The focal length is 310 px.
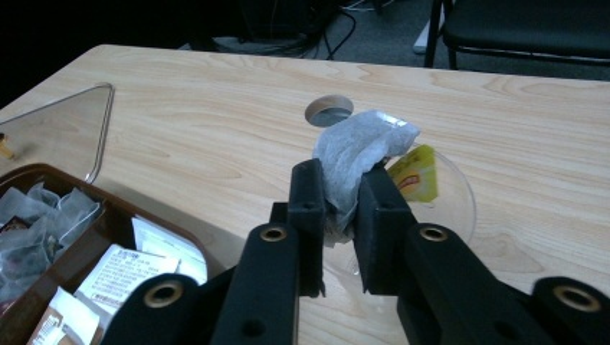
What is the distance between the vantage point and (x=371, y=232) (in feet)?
0.253

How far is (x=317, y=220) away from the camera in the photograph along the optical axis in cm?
7.7

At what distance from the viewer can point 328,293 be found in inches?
7.89

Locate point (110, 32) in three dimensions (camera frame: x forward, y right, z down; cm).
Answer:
(114.1, -71.4, -52.0)

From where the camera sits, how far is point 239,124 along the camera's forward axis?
13.23 inches

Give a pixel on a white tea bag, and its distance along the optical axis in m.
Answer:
[353, 151], 0.104 m

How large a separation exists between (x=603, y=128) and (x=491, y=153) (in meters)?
0.081

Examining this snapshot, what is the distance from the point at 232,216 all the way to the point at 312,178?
0.181 meters

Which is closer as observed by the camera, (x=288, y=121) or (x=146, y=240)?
(x=146, y=240)

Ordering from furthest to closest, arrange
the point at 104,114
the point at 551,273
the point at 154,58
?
the point at 154,58
the point at 104,114
the point at 551,273

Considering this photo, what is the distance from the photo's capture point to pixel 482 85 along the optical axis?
28.8 centimetres

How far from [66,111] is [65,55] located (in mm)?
771

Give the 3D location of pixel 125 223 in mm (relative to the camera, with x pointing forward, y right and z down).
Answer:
(227, -130, 37)

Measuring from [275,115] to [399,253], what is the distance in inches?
10.68

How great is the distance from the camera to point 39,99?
1.654 feet

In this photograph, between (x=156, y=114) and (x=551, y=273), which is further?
(x=156, y=114)

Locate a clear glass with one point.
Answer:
(451, 206)

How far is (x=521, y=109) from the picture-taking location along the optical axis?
25.9 cm

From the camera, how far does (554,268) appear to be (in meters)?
0.179
